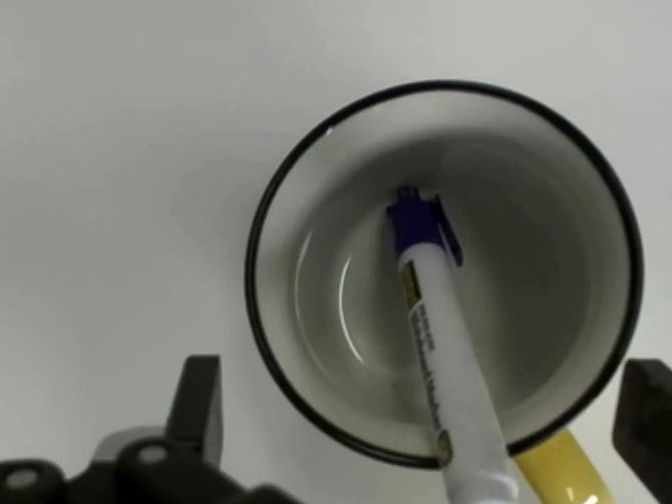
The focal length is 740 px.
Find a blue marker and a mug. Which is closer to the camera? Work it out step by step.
Blue marker: pixel (457, 364), depth ≈ 17.9 cm
Mug: pixel (532, 263), depth ≈ 22.2 cm
Compare the depths: 17.9 < 22.2
Answer: blue marker
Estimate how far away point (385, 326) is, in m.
0.253
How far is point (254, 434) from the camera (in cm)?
27.2
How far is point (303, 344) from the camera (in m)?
0.222
